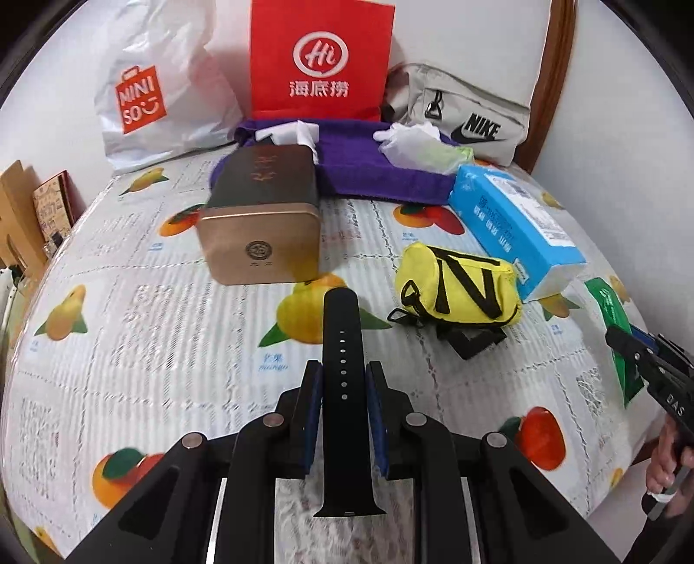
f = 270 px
**Question:** What depth would a depth sensor at the camera report for pixel x=145, y=397?
a) 0.272m
b) 0.127m
c) 0.059m
d) 0.028m
**Answer:** b)

**Question:** Range to pixel x=351, y=473?
a) 0.053m
b) 0.092m
c) 0.030m
**Answer:** b)

**Question:** Find the real distance, not the image one, between pixel x=351, y=473 and pixel x=247, y=455.
a) 0.051m
b) 0.025m
c) 0.102m
**Answer:** a)

**Question:** Pixel x=390, y=323: less than 0.4m from camera?
a) No
b) Yes
**Answer:** b)

**Question:** Give me the range from the camera to pixel x=256, y=179.
a) 0.169m
b) 0.284m
**Answer:** a)

**Question:** Can you tell how far pixel x=247, y=455 is from the camera?
a) 0.099m
b) 0.038m
c) 0.024m
d) 0.061m
**Answer:** d)

**Question:** Estimate depth: pixel x=542, y=132.
a) 0.881m
b) 1.611m
c) 0.482m
d) 0.263m
**Answer:** c)

**Question:** Kindly provide the distance between pixel x=561, y=328 and pixel x=145, y=397.
a) 0.779m
b) 0.349m
c) 0.521m
d) 0.233m
**Answer:** b)

